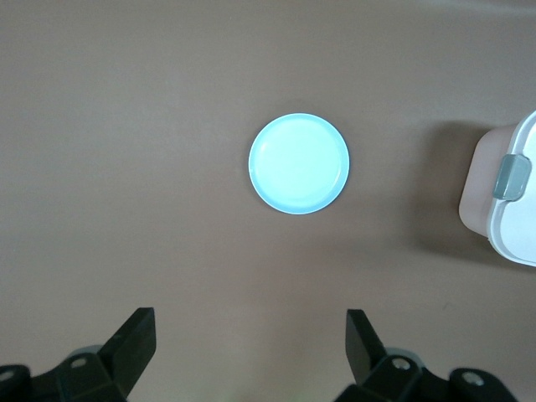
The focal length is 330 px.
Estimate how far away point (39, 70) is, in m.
0.607
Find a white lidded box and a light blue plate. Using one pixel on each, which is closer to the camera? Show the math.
White lidded box: pixel (512, 205), depth ≈ 46.5 cm
Light blue plate: pixel (299, 163), depth ≈ 61.2 cm
Depths: 46.5 < 61.2
Closer: white lidded box
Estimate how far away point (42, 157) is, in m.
0.629
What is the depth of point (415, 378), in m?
0.098
